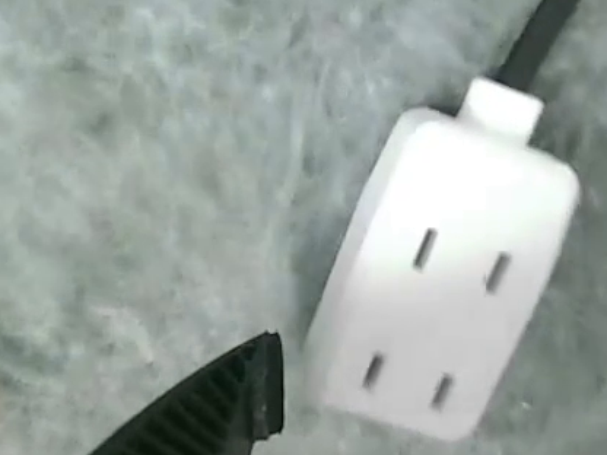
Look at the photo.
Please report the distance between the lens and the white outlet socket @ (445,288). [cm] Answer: 10.6cm
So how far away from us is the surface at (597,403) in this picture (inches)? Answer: 5.2in
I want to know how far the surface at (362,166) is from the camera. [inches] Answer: 4.6in
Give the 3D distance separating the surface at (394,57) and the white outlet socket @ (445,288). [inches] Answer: 1.5in
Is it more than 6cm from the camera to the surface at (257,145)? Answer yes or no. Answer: yes
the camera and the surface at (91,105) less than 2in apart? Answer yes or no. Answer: no
